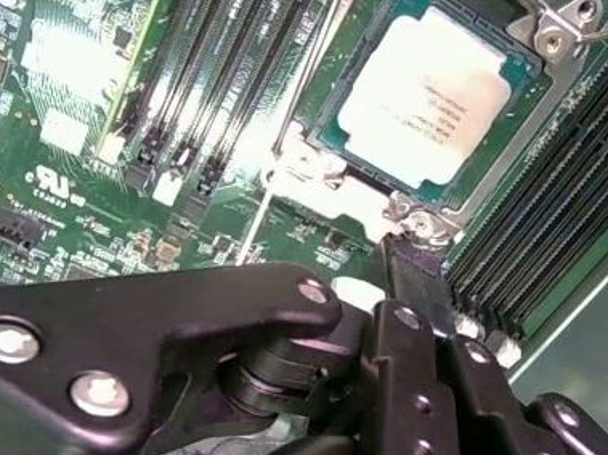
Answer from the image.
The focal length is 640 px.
- 80 millimeters of clearance, enough for the cpu? (yes/no)
- yes
- If I'm looking through this camera, how far away is the cpu? Use mm. No need to be exact.
- 192 millimeters
